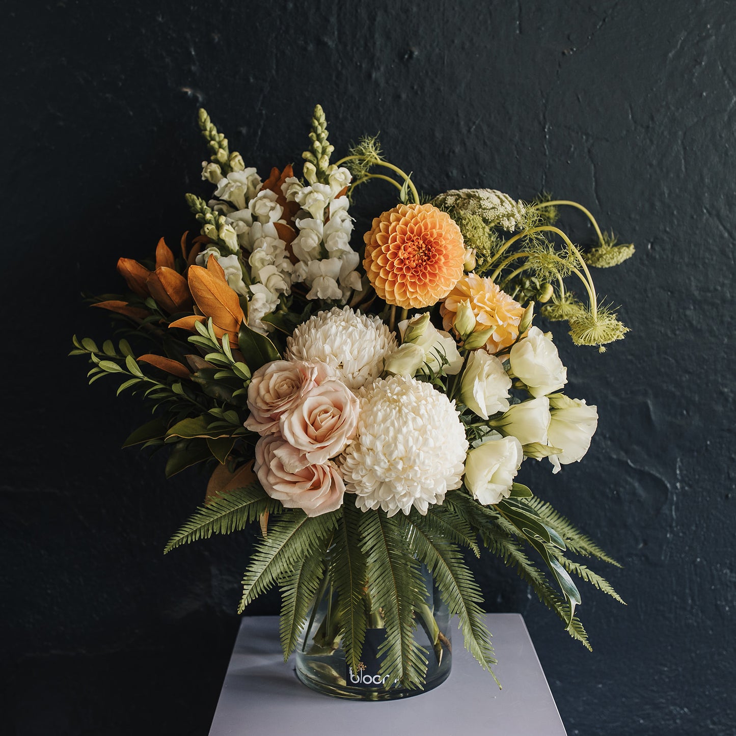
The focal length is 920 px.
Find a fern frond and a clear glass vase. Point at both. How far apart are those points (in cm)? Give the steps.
Fern frond: pixel (395, 597), depth ≈ 84.5 cm
Clear glass vase: pixel (368, 678), depth ≈ 96.7 cm
Gap in the image plane ≈ 11.8 cm
Depth gap = 96.7 - 84.5 = 12.2 cm
Straight-line distance = sqrt(gap in the image plane^2 + depth gap^2) = sqrt(11.8^2 + 12.2^2) = 17.0 cm
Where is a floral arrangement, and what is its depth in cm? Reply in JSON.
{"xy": [368, 388], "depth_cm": 85.6}
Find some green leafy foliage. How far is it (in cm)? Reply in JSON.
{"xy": [225, 515], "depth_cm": 83.7}
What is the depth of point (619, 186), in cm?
110.8
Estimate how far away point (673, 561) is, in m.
1.176
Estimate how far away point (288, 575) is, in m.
0.861
